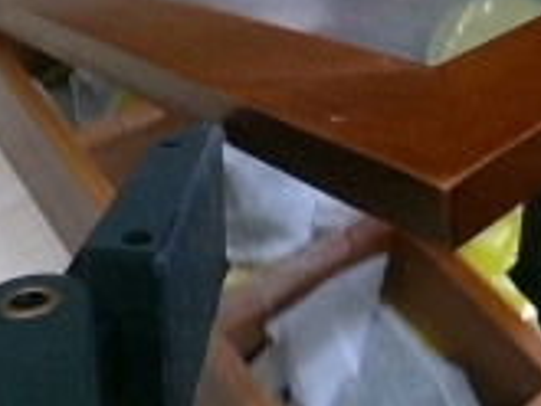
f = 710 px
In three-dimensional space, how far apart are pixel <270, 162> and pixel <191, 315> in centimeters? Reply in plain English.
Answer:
The 3D distance between pixel <270, 162> and pixel <191, 315> comes to 2.6 cm.
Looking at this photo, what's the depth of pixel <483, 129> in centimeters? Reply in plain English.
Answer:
In camera coordinates, pixel <483, 129> has a depth of 8.1 cm.
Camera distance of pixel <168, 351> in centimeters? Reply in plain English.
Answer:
Relative to the camera, pixel <168, 351> sits at a depth of 7.5 cm.
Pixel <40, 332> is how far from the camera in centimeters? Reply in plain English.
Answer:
From the lens, pixel <40, 332> is about 6.6 cm away.
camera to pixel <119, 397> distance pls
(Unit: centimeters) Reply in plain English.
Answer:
The distance from the camera to pixel <119, 397> is 7.7 cm.
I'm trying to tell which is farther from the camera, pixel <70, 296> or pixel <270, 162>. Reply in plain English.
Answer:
As for pixel <70, 296> and pixel <270, 162>, the farther away is pixel <270, 162>.
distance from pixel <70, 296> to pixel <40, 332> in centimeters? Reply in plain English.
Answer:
The real-world distance between pixel <70, 296> and pixel <40, 332> is approximately 0.5 cm.
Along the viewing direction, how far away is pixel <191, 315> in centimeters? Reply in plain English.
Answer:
The depth of pixel <191, 315> is 8.4 cm.
